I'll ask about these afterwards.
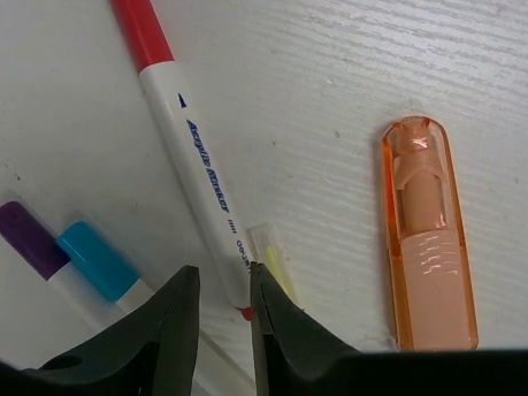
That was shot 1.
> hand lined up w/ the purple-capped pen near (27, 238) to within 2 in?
no
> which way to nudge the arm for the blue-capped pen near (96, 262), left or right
Left.
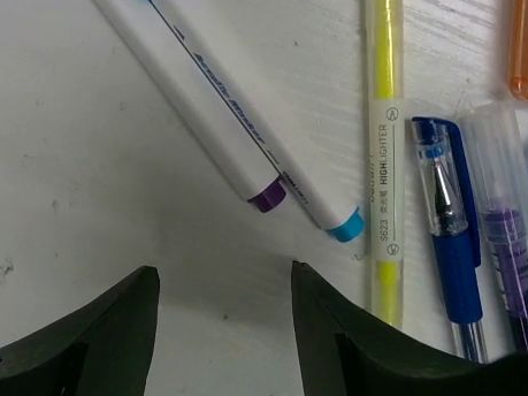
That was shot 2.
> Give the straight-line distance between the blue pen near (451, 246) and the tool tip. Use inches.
Something like 2.8 in.
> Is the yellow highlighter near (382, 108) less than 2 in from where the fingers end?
no
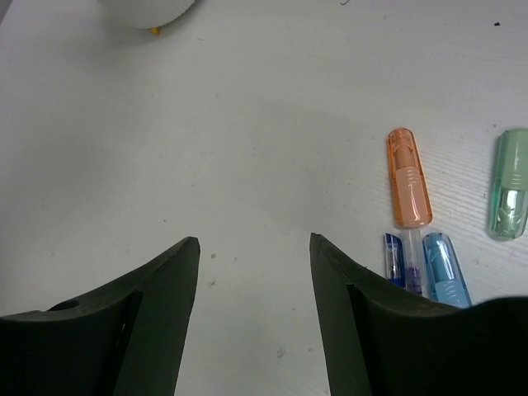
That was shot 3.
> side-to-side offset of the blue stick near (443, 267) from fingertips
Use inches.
5.5 in right or so.
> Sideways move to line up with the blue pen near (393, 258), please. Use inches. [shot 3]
4.3 in right, more or less.
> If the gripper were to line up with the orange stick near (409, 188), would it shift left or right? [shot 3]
Right!
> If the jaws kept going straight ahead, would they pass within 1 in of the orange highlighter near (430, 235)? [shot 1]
no
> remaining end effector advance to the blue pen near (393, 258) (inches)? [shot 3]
2.0 in more.
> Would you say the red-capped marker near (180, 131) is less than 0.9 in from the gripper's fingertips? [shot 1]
no
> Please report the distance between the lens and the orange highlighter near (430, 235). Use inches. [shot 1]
I'd say 5.8 in.
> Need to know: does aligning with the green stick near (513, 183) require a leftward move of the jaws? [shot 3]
no
